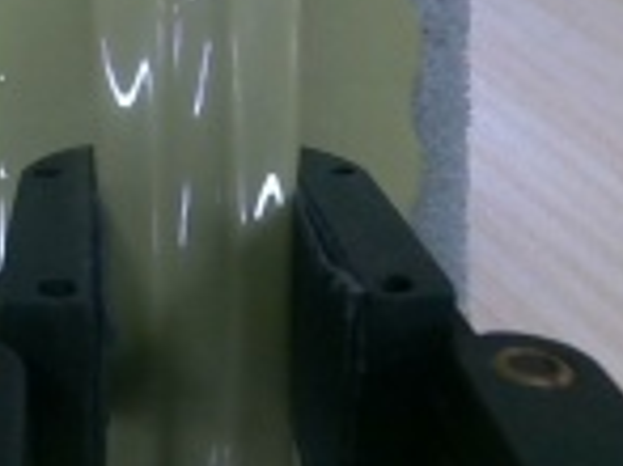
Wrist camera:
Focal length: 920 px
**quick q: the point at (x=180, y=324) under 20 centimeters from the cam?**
yes

